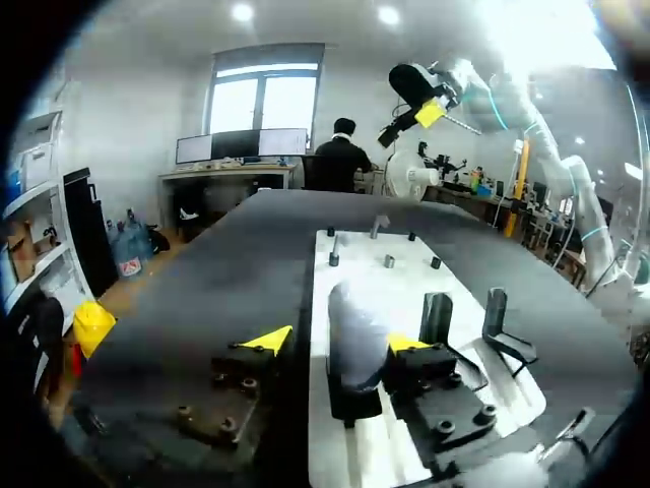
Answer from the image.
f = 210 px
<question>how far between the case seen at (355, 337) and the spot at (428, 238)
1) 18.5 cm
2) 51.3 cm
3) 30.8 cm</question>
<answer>3) 30.8 cm</answer>
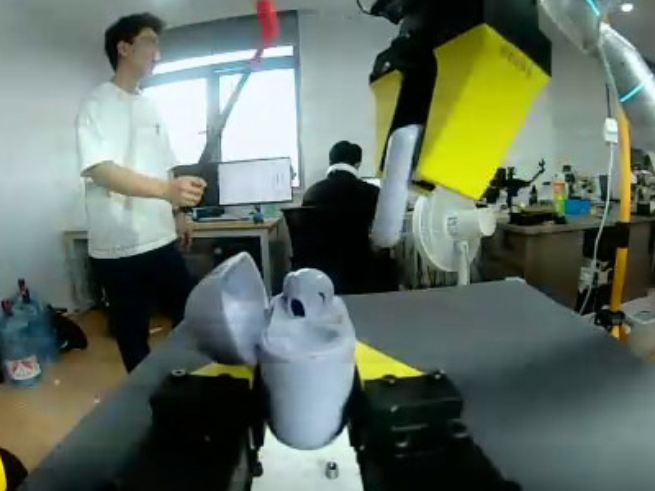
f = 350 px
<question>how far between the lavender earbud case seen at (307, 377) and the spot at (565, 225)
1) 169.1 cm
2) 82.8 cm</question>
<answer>1) 169.1 cm</answer>
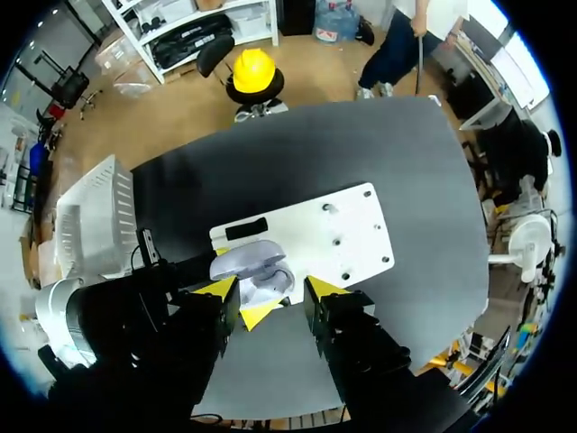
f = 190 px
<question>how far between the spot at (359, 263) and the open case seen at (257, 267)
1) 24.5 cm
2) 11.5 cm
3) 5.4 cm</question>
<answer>1) 24.5 cm</answer>
